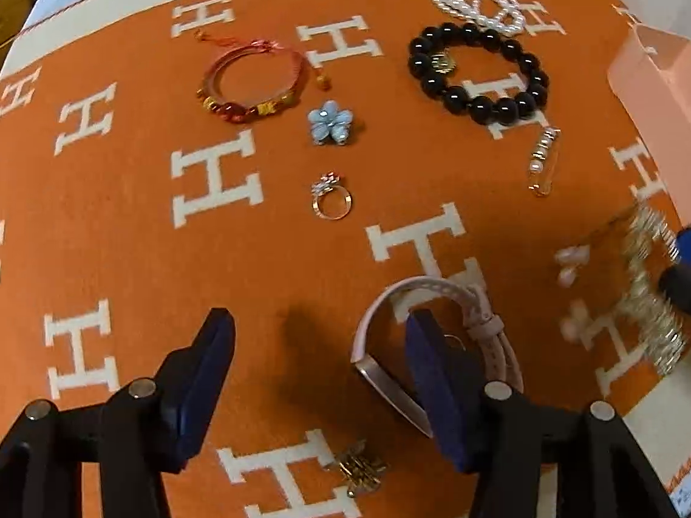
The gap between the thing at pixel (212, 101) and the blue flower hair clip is 2 cm.
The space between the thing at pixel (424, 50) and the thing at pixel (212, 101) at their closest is 6 cm.
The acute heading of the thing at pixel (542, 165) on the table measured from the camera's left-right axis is 58 deg.
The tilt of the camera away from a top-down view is 17 deg.
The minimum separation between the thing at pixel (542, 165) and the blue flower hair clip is 10 cm.
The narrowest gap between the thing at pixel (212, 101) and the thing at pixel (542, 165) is 13 cm.
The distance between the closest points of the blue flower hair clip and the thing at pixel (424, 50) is 5 cm.
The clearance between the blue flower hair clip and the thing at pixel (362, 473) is 13 cm.
